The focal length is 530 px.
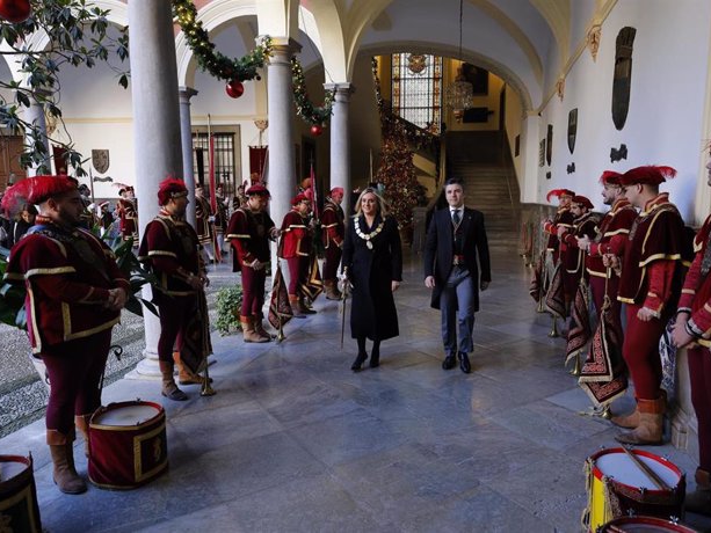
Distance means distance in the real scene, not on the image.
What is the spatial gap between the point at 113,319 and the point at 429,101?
2157 cm

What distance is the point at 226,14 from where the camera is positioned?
37.9ft

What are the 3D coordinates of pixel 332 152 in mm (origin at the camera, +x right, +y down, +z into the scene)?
(-469, -2334, 10911)

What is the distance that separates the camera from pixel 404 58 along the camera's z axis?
22492 millimetres

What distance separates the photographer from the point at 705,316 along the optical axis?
2246mm

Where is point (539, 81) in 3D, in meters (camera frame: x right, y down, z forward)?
(4.61, -4.62, 13.19)

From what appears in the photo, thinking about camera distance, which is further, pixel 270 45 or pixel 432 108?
pixel 432 108

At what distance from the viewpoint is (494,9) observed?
12.1m

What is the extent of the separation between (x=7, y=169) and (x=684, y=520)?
19.7 metres

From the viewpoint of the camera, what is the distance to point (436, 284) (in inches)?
188

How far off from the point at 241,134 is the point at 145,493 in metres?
14.5

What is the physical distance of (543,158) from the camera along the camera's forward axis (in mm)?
12095

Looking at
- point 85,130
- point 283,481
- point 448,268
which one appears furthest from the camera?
point 85,130

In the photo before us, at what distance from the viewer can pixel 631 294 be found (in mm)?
3323

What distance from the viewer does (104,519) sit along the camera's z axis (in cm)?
263

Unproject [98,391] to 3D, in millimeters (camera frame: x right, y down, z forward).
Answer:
(-1522, 738, 3207)

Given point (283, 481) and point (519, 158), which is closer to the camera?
point (283, 481)

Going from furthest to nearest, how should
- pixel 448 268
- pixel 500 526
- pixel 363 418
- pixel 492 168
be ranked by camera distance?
1. pixel 492 168
2. pixel 448 268
3. pixel 363 418
4. pixel 500 526

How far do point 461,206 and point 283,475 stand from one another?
9.03 ft

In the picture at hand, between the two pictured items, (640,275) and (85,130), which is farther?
(85,130)

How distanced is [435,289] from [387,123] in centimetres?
1279

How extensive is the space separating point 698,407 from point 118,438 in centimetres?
295

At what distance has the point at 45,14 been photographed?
11.5 feet
